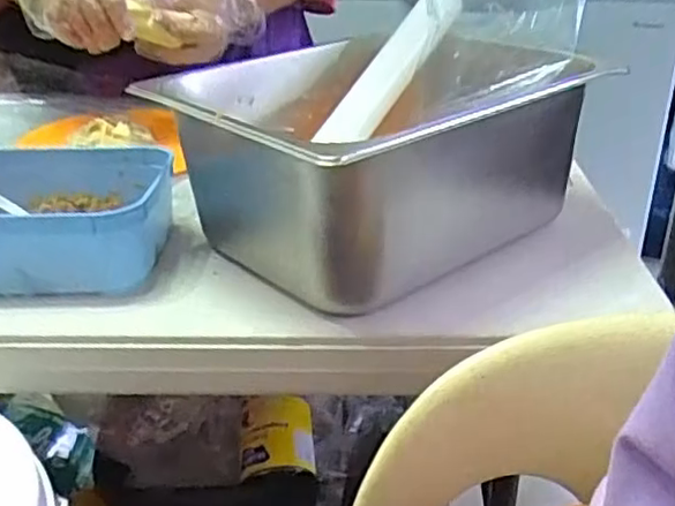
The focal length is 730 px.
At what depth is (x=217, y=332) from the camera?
19.87 inches

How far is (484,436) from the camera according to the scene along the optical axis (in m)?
0.43

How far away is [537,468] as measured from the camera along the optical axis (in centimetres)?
44.2

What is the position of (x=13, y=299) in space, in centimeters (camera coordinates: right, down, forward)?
(-23.9, 3.4, 54.8)

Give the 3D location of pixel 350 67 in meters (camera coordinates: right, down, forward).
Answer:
(0.012, -0.176, 0.687)

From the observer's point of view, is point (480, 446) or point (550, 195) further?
point (550, 195)

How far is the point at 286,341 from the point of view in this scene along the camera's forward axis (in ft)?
1.63

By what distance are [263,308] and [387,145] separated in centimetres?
16.6

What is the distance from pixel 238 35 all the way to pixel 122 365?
549mm

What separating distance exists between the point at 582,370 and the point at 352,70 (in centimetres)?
38.1

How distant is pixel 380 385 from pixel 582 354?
0.14 m

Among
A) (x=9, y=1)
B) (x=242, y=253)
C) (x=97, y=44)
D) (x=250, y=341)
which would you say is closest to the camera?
(x=250, y=341)

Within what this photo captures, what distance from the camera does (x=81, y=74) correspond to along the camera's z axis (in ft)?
3.17

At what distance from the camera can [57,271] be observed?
21.52 inches

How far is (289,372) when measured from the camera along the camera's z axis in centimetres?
50.2

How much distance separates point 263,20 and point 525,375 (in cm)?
65.8

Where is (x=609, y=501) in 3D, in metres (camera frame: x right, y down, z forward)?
(0.115, 0.106, 0.306)

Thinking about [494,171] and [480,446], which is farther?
[494,171]

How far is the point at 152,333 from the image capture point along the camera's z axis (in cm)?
50.6

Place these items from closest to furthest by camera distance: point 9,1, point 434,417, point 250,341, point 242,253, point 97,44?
point 434,417
point 250,341
point 242,253
point 97,44
point 9,1

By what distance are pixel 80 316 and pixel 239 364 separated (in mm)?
124

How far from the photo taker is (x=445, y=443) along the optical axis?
16.94 inches

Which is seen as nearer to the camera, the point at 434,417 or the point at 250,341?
the point at 434,417
